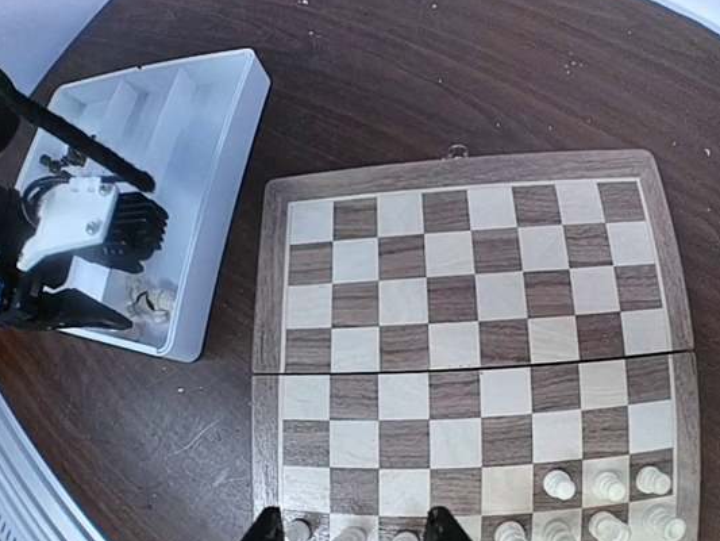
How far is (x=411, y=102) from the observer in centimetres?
35.9

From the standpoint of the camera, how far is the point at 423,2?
395 millimetres

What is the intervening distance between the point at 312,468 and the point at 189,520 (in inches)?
4.77

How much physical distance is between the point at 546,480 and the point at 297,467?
0.151 metres

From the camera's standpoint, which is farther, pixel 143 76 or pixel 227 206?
pixel 143 76

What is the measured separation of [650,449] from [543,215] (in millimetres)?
163

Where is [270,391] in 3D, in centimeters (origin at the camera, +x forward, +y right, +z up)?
(28.5, -5.7, -7.8)

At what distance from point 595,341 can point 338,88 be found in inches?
11.32

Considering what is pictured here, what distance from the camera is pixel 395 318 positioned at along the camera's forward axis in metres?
0.283

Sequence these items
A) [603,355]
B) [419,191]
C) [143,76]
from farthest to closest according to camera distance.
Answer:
[143,76] > [419,191] > [603,355]

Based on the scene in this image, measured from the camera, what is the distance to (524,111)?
336 millimetres

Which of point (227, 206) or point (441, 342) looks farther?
point (227, 206)

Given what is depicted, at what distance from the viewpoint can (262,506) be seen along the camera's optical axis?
263 mm

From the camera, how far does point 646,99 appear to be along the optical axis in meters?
0.317

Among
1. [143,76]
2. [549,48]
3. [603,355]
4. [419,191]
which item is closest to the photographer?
[603,355]

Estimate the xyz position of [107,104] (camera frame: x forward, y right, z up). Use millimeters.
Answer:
(444, -285, 190)

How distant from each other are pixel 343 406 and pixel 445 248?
0.118 metres

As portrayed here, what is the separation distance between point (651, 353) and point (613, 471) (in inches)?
2.96

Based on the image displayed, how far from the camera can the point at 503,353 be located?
262 millimetres

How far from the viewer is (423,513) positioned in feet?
0.799

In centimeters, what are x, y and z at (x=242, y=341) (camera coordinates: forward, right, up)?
(32.8, -8.6, -5.2)

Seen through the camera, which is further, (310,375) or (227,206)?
(227,206)

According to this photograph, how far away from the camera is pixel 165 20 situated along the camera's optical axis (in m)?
0.480
